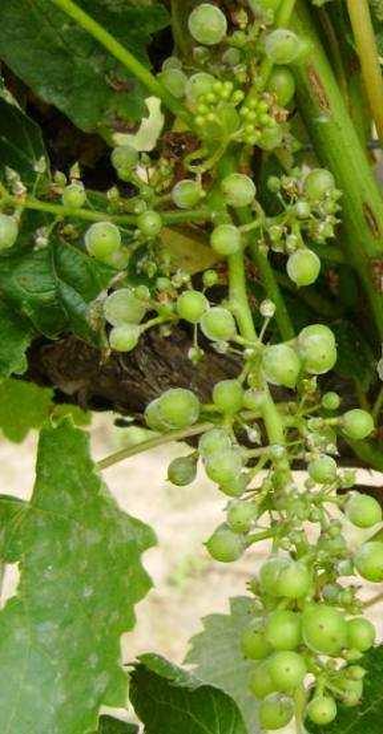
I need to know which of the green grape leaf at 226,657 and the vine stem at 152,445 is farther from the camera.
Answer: The green grape leaf.
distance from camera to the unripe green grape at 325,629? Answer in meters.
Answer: ~0.318 m.
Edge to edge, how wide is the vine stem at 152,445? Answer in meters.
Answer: ~0.002 m.
